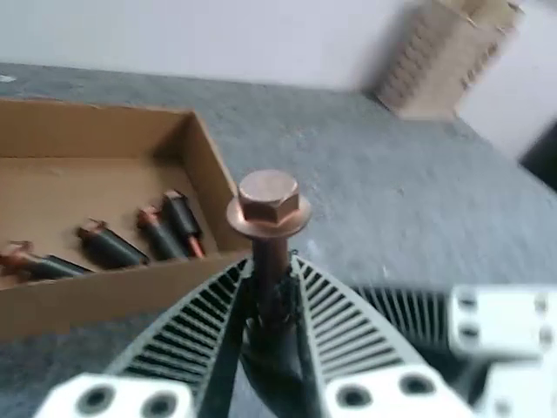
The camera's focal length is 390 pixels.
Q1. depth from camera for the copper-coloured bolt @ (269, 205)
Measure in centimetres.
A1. About 8.7 centimetres

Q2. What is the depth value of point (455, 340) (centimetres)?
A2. About 10.0 centimetres

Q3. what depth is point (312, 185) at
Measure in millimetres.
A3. About 395 millimetres

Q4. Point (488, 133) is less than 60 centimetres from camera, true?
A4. Nope

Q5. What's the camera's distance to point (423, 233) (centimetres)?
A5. About 39.6 centimetres

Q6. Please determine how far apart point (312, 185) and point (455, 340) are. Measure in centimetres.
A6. About 30.1 centimetres

